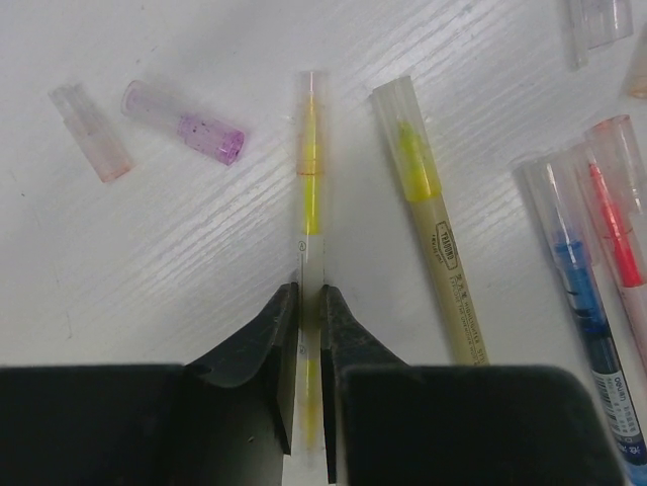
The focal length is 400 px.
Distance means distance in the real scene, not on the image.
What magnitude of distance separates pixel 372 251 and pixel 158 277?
8.2cm

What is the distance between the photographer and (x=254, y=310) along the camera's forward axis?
0.501 feet

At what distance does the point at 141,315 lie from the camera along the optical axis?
15.5 centimetres

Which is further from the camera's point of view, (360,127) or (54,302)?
(54,302)

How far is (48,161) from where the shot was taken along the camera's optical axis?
0.141 metres

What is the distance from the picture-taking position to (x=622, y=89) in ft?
0.412

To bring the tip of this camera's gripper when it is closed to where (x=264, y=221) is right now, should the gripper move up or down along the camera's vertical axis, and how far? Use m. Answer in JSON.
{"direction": "up", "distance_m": 0.026}

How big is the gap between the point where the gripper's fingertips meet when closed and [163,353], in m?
0.067

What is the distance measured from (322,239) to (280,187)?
0.93 inches

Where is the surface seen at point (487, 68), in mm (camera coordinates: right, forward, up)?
(52, 126, 58)

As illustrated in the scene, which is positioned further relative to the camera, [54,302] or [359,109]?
[54,302]

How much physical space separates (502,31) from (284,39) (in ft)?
0.227

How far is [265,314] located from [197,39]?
92 millimetres

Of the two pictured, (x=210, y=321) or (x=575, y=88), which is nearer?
(x=575, y=88)

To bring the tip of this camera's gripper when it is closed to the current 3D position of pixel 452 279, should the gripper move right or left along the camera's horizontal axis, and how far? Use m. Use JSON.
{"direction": "right", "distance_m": 0.050}

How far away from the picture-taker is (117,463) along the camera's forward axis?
30 millimetres

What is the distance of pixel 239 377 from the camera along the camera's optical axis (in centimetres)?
6.7

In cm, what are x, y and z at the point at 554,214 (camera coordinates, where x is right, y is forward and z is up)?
(7.9, 13.6, 1.2)

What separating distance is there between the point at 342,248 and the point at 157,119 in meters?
0.078

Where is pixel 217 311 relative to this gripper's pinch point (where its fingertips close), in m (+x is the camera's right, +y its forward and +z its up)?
(-0.036, 0.004, -0.008)

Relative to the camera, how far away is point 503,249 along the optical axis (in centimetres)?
14.1

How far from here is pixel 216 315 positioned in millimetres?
154

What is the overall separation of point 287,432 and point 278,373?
0.030 meters

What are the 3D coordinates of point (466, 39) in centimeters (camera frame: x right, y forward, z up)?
(4.4, 12.4, 6.6)

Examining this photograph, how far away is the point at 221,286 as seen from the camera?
0.494 feet
